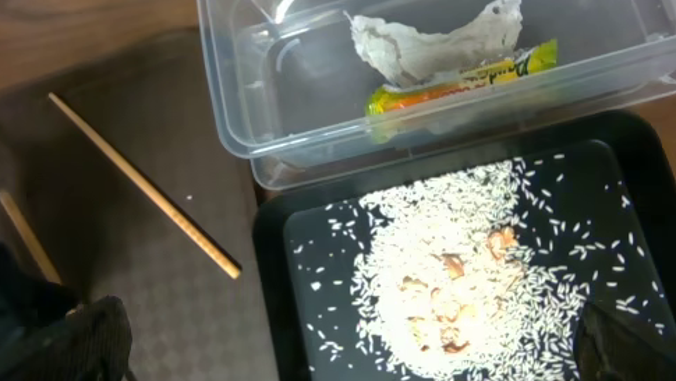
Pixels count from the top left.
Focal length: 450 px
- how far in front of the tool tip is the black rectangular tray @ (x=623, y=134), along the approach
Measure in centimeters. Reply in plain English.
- Ignoring sideways offset, the black rectangular tray @ (x=623, y=134) is ahead of the fingertips along the tool axis by 21.8 centimeters.
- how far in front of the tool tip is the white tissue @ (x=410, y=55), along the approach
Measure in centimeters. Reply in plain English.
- Ignoring sideways offset, the white tissue @ (x=410, y=55) is ahead of the fingertips along the tool axis by 26.4 centimeters.
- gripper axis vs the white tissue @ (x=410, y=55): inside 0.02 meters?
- no
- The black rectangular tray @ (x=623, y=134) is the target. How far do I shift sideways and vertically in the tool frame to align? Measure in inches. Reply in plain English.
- To line the gripper up with the black rectangular tray @ (x=623, y=134) in its own frame, it should move 7.4 inches to the right and 1.2 inches down.
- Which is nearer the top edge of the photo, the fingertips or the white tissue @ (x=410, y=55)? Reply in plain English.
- The white tissue @ (x=410, y=55) is closer to the top edge than the fingertips.
